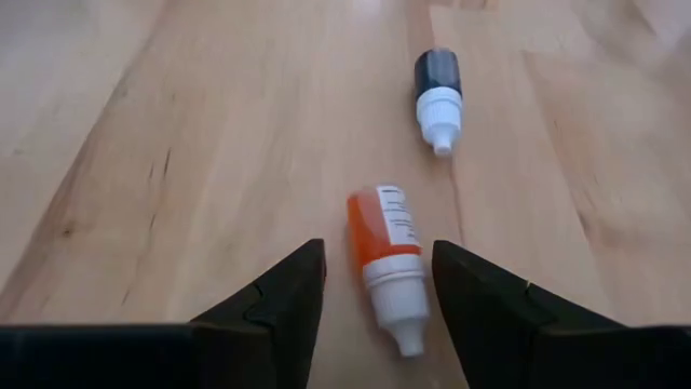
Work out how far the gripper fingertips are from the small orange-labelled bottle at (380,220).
1.4 centimeters
